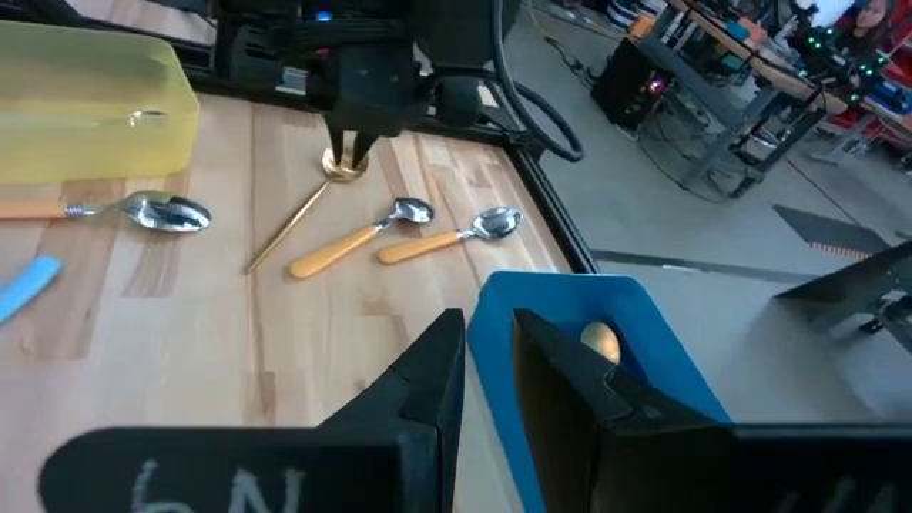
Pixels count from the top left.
**Robot self-check: advance 20 cm in gripper direction; still short of the blue bin at <574, 299>?**
Yes.

**Give the horizontal offset in the image from the fingertips to the blue bin at <574, 299>. (in cm)**
right: 10.9

